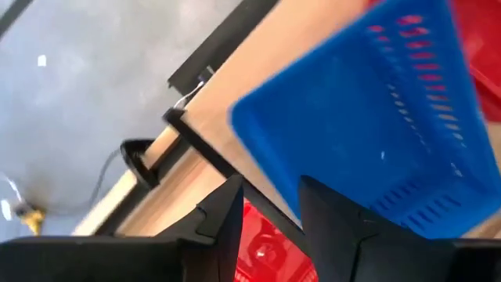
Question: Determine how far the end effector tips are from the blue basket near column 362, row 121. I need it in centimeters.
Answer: 14 centimeters

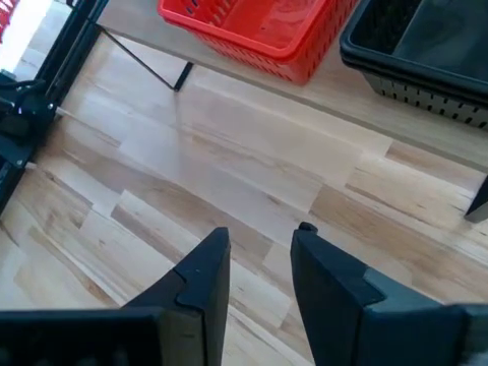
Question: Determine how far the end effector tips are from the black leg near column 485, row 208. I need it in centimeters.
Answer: 24 centimeters

